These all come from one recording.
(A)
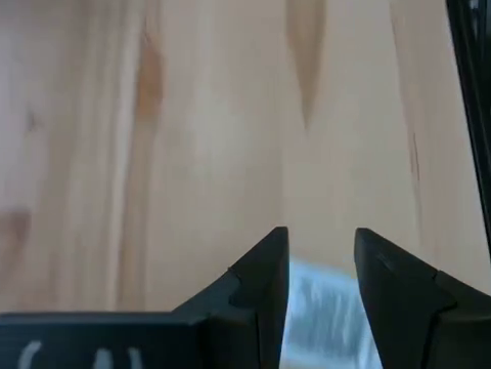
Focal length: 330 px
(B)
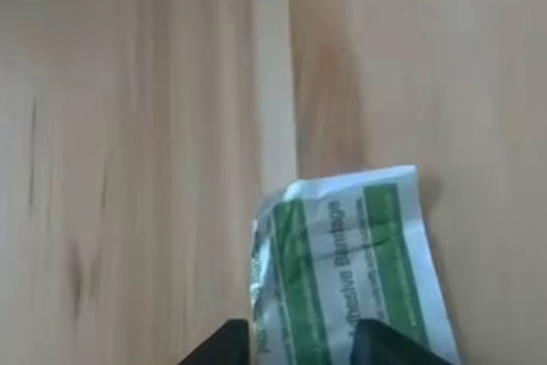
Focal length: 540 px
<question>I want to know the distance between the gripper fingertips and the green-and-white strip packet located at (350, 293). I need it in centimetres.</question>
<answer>2.1</answer>
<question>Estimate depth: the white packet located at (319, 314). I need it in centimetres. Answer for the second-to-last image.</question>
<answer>17.5</answer>
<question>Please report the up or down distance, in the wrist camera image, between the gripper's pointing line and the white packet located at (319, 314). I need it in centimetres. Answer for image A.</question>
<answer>down 6.7</answer>
